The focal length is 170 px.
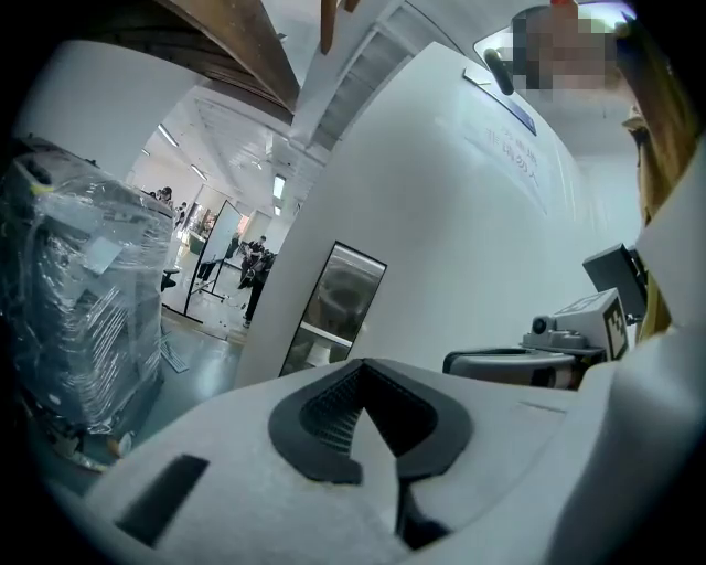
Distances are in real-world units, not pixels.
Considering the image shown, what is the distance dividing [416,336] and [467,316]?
0.076m

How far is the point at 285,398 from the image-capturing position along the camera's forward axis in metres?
0.064

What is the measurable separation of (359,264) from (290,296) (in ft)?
0.238

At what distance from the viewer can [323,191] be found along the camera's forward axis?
16.0 centimetres

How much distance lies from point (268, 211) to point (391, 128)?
3.191 m

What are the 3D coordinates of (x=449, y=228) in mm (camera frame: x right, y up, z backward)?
(113, 62, -181)

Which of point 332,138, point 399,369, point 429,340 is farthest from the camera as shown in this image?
point 332,138

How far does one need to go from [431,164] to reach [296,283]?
0.217 m

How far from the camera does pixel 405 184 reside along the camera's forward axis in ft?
0.566

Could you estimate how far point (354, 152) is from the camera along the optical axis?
165 millimetres

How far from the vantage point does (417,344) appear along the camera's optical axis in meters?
0.178

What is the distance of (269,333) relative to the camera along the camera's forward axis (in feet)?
0.487

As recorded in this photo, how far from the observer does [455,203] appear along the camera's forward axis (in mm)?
183

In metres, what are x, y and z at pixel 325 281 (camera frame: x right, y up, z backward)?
(-0.028, -0.002, -0.154)

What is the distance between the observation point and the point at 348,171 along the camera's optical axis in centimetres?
16.4

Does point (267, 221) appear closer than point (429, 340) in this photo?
No

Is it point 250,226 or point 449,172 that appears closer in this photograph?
point 449,172

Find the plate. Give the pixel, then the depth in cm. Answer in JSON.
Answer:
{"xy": [333, 308], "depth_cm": 15.6}
